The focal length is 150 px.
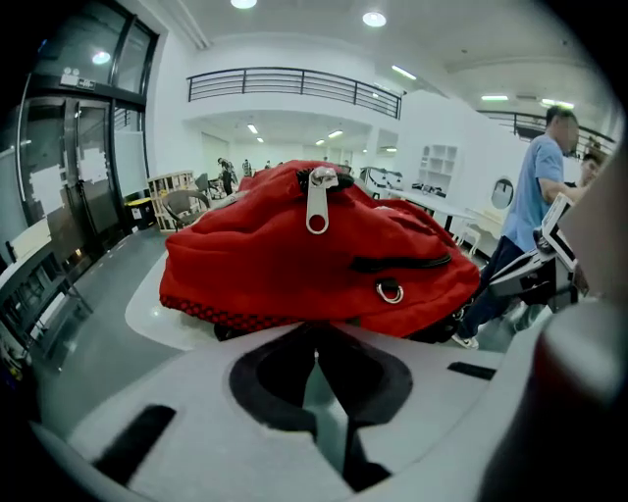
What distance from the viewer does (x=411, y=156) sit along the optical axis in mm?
3156

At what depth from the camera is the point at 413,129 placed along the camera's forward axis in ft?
9.444

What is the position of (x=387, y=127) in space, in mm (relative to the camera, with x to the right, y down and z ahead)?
(2205, -3741, 3466)

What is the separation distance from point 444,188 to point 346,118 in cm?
312.6

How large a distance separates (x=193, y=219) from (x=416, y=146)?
4.883 meters

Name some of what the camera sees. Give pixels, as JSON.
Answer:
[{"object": "bag", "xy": [315, 256]}]

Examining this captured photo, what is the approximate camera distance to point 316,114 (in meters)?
3.112

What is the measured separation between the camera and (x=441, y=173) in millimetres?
2453

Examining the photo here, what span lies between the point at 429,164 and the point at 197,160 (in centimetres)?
649.7

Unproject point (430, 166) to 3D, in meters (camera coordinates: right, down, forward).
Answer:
(2.726, -1.996, 2.680)

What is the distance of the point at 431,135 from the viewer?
96.87 inches

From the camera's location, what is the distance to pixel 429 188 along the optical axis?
2.644 m

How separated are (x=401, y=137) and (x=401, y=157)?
0.656 m

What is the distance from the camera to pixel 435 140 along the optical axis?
7.889 ft

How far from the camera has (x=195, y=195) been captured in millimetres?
1471
